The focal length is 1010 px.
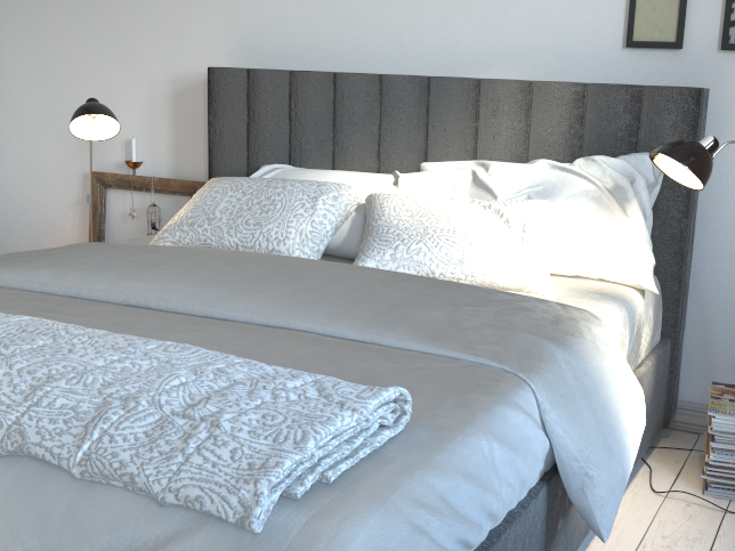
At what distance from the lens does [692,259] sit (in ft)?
9.98

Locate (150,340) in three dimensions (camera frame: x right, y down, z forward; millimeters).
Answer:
(-356, 107, 1678)

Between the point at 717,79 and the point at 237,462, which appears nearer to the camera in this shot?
the point at 237,462

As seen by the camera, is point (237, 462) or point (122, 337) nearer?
point (237, 462)

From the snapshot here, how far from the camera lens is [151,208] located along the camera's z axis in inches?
154

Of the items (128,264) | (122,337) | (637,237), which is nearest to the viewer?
(122,337)

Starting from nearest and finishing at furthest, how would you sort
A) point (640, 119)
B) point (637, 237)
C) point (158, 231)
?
point (637, 237) → point (640, 119) → point (158, 231)

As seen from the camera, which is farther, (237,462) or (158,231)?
(158,231)

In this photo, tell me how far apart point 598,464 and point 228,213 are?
1.35 meters

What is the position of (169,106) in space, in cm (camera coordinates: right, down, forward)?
(-74, -63, 384)

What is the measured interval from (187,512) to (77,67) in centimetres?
309

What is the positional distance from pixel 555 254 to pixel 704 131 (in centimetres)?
62

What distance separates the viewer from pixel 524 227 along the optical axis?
8.54ft

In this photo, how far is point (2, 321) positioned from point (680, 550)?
1.55 m

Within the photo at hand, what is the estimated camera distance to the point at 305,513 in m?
1.23

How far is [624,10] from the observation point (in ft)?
9.92

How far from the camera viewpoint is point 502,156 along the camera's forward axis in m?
3.10

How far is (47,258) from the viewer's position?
7.98ft

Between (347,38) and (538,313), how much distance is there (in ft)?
5.29

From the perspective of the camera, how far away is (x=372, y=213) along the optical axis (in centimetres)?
269

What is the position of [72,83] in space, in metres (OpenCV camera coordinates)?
(-1.15, -0.75, 4.04)

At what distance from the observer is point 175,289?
217 centimetres

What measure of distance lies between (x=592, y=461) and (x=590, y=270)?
0.95m
